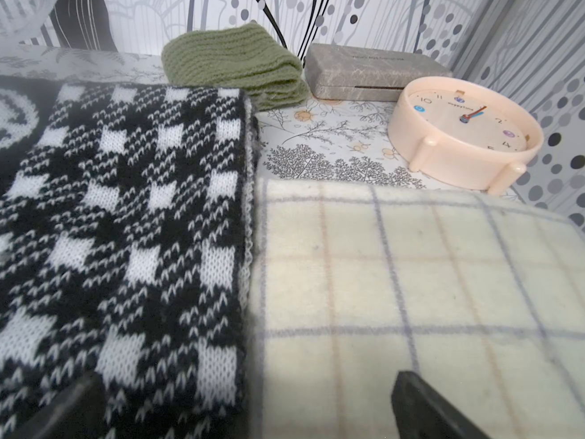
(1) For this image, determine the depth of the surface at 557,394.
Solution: About 0.138 meters
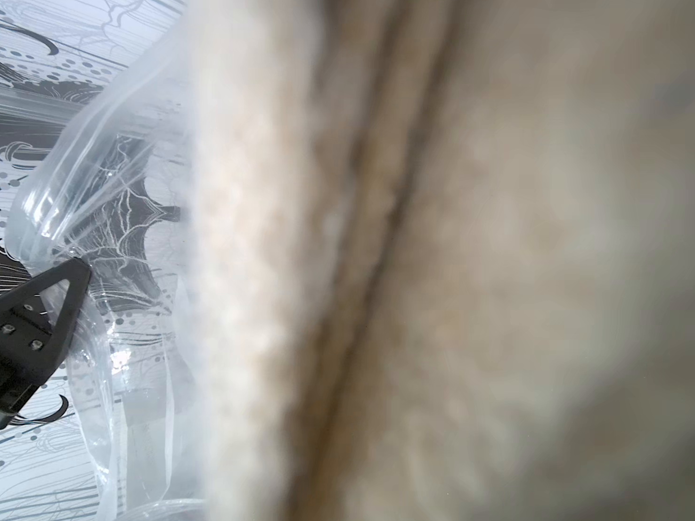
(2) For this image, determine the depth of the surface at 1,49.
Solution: About 0.418 meters
